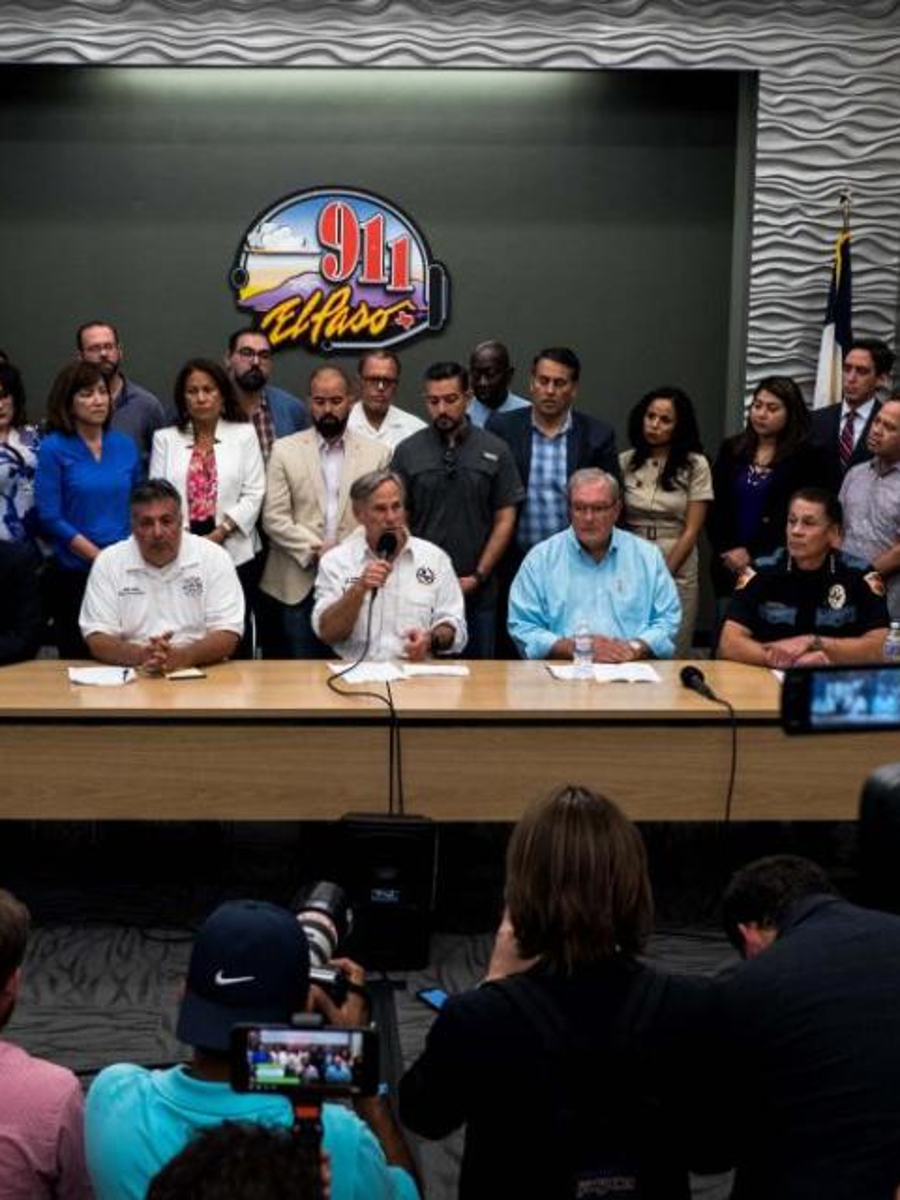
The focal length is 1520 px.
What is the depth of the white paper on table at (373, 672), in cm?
476.6
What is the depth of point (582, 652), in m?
4.86
